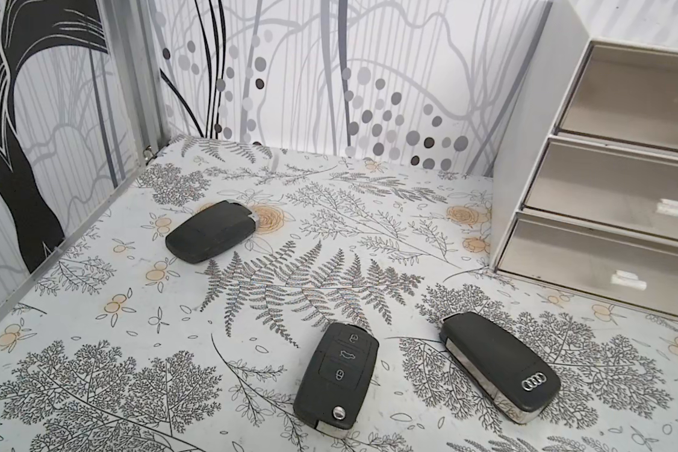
[request] I need the length of the car key seen at (335, 384). I need it in metres. Roughly is fine. Digits only.
[reply] 0.07
[request] How much jaw opening does the car key seen at (335, 384) require? I need it in metres. Roughly is fine. Digits only.
[reply] 0.03
[request] The car key seen at (335, 384) — depth? I need it in metres. Roughly is fine. Digits only.
[reply] 0.22
